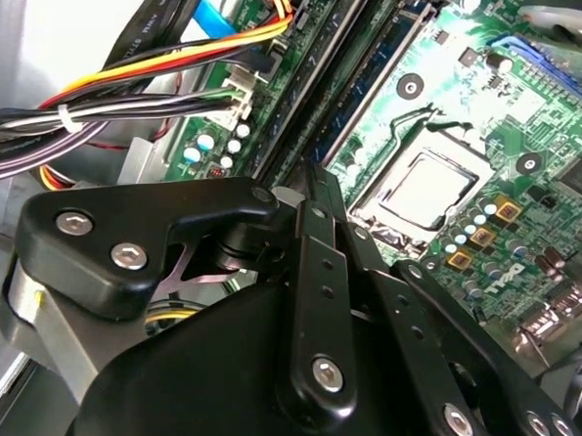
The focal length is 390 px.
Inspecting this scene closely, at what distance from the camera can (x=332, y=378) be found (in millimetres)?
65

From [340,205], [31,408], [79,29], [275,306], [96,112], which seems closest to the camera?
[275,306]

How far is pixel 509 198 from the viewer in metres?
0.20

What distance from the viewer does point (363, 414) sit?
70 mm

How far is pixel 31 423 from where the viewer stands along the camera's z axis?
0.640 feet

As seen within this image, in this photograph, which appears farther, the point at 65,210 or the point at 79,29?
the point at 79,29

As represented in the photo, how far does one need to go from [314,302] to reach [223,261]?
40 millimetres

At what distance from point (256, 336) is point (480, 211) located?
0.17m

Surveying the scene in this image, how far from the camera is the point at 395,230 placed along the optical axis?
20.8 cm

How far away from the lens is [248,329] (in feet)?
0.25

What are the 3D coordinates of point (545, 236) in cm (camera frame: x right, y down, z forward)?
(14.1, 1.0, 21.5)

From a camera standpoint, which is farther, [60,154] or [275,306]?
[60,154]

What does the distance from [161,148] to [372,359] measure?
0.15 metres

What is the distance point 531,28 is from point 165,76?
0.516 ft

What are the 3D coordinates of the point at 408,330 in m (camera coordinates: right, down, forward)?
(0.026, 0.025, 0.086)

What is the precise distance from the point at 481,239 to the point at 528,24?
0.10m

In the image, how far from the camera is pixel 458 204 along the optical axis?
0.650 ft

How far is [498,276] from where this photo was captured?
223mm

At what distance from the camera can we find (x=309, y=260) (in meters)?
0.09

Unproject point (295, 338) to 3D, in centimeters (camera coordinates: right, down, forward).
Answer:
(0.1, 2.1, 6.9)

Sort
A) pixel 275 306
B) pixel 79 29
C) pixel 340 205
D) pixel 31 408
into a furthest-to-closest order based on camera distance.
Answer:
pixel 31 408 > pixel 79 29 > pixel 340 205 > pixel 275 306

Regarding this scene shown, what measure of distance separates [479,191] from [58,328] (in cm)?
19.2

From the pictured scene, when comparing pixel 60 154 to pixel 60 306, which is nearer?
pixel 60 306
